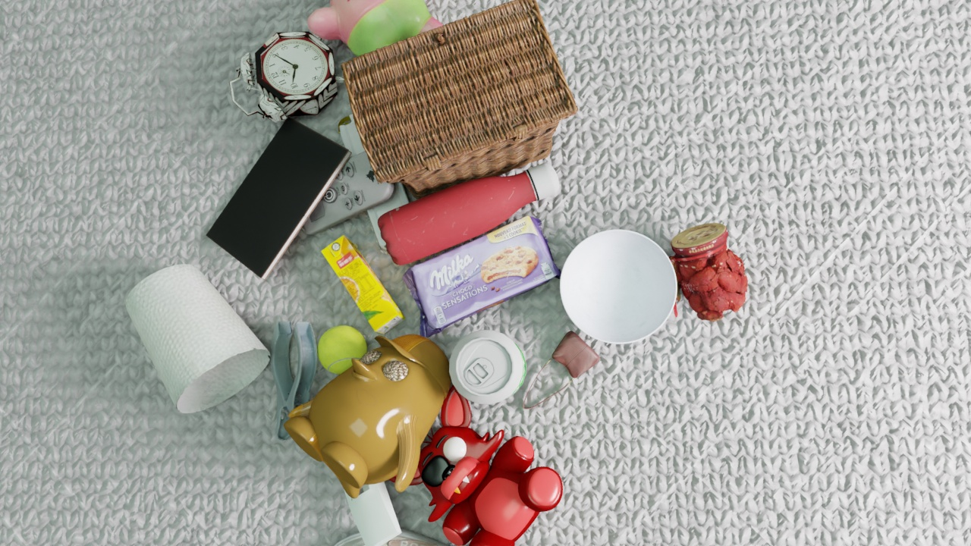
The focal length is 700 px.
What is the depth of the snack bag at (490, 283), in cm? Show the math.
Opposite edges: (416, 303), (548, 245)
True size across the view ≈ 19.2 cm
Size in pixels = √((548 − 416)² + (303 − 245)²) = 144 px
Depth = focal length × true size ÷ size in pixels = 700 × 19.2 ÷ 144 = 93.3 cm
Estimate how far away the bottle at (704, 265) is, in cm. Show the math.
Opposite edges: (693, 226), (733, 311)
True size across the view ≈ 12.0 cm
Size in pixels = √((733 − 693)² + (311 − 226)²) = 94 px
Depth = focal length × true size ÷ size in pixels = 700 × 12.0 ÷ 94 = 89.4 cm
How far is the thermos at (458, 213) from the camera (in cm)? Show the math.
Opposite edges: (383, 241), (556, 172)
True size across the view ≈ 24.3 cm
Size in pixels = √((556 − 383)² + (241 − 172)²) = 186 px
Depth = focal length × true size ÷ size in pixels = 700 × 24.3 ÷ 186 = 91.5 cm
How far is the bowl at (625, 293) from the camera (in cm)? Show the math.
Opposite edges: (559, 286), (677, 286)
True size across the view ≈ 15.2 cm
Size in pixels = 677 − 559 = 118 px
Depth = focal length × true size ÷ size in pixels = 700 × 15.2 ÷ 118 = 90.2 cm
